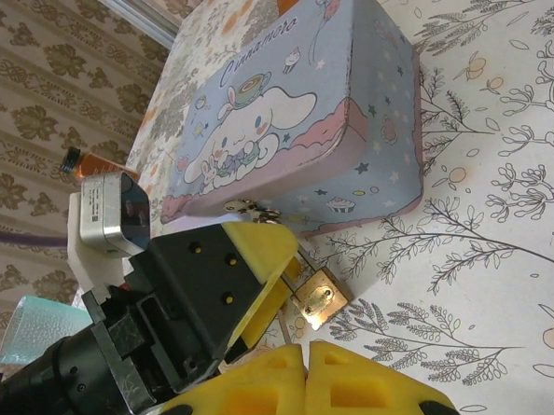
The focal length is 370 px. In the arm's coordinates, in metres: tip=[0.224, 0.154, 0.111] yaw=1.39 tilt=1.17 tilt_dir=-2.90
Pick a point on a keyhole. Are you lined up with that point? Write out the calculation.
Keyhole: pixel (324, 302)
Where the gripper would land if lowered vertically: (468, 392)
Offset right in the image ≈ -0.062 m
Offset up in the image ≈ 0.053 m
Image right, in the arm's axes = (cos(yaw), sin(yaw)) = (cos(1.39), sin(1.39)) = (0.180, 0.984)
Image up, in the arm's axes = (-sin(yaw), cos(yaw)) = (-0.984, 0.180)
Move = offset right × image right + offset up × image up = -0.062 × (0.180, 0.984) + 0.053 × (-0.984, 0.180) = (-0.063, -0.051) m
New position = tip + move = (0.224, 0.154) + (-0.063, -0.051) = (0.161, 0.103) m
Distance to move = √((-0.063)² + (-0.051)²) = 0.081 m
Lined up (within 0.02 m)? 0.081 ≥ 0.02, so no
